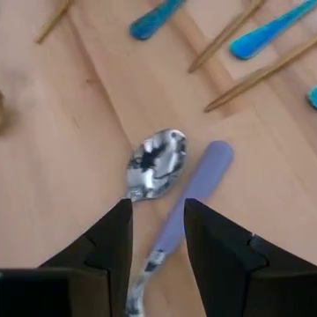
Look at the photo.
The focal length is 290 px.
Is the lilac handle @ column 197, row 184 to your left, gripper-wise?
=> No
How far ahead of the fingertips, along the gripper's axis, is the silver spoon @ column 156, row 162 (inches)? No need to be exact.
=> 3 inches
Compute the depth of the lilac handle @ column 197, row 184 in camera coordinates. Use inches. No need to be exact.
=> 8 inches
